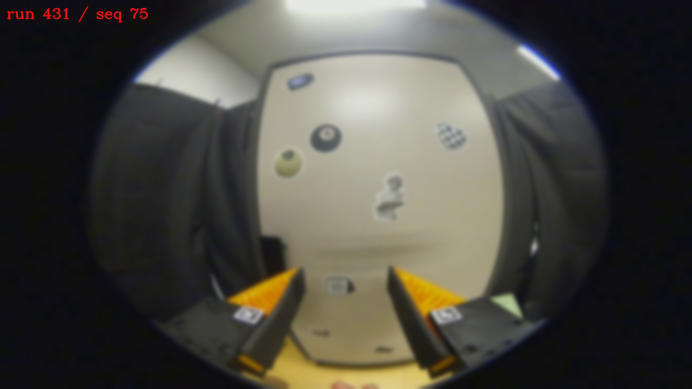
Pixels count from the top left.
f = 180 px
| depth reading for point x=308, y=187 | 220 millimeters |
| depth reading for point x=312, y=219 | 220 millimeters |
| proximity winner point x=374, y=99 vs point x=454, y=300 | Point x=454, y=300 |
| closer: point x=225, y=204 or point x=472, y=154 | Point x=472, y=154 |
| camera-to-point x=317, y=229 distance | 220 millimeters |
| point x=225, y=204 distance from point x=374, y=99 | 1164 millimeters |
